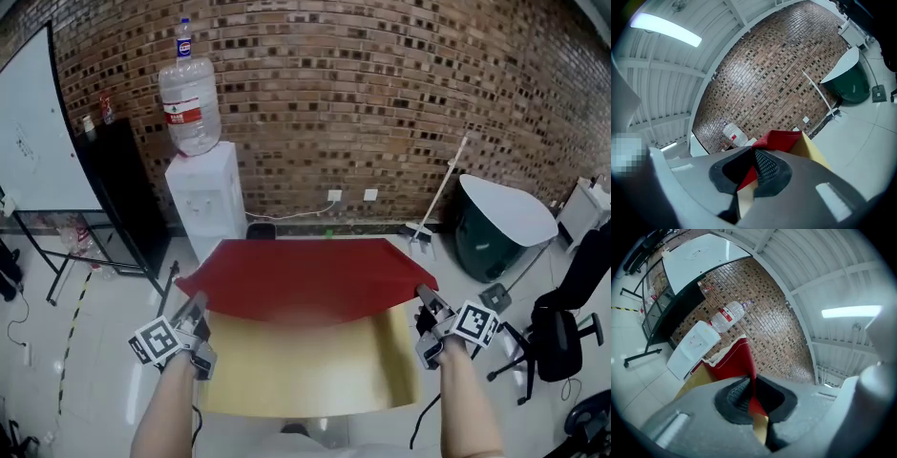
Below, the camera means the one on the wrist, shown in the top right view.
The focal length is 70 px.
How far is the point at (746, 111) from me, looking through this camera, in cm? 125.9 cm
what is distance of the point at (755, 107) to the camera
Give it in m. 1.197 m
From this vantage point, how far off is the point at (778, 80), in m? 1.013 m
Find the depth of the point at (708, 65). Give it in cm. 141.6 cm
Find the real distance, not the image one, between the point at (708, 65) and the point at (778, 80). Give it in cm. 186.6 cm
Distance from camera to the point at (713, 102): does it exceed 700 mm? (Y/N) Y
